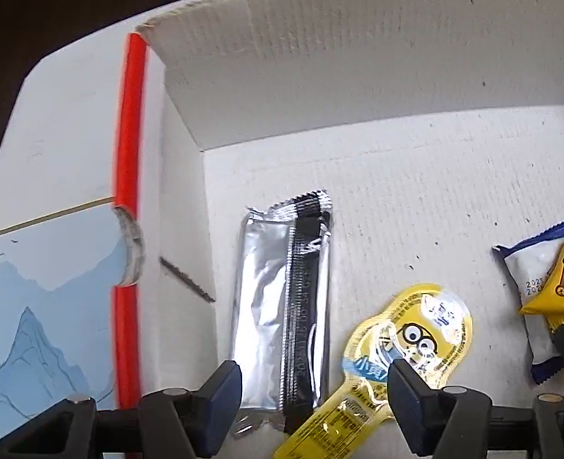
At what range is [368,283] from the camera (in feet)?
0.754

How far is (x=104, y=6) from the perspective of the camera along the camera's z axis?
155.4cm

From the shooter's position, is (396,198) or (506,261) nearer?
(506,261)

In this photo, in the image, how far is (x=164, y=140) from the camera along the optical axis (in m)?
0.201

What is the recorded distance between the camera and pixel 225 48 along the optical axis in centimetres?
20.2

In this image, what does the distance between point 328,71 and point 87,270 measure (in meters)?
0.188

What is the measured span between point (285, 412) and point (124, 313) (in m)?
0.101

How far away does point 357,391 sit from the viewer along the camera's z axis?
0.194m

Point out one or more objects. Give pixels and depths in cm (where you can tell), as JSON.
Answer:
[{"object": "white cardboard box", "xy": [379, 50], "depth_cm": 21.3}, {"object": "yellow minion pouch", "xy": [379, 374]}]

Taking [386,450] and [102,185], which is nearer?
[386,450]

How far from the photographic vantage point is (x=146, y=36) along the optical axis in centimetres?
18.5

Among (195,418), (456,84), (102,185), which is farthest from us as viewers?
(102,185)

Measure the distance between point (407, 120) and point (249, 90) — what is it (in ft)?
0.334

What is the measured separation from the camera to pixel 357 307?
0.226 metres

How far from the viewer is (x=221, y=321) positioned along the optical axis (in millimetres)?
233

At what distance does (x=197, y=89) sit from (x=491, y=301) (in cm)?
19.4

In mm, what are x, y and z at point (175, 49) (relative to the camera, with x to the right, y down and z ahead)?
(-52, -87, 196)

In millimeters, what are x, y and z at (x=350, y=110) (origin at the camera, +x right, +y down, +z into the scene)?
(40, -72, 256)
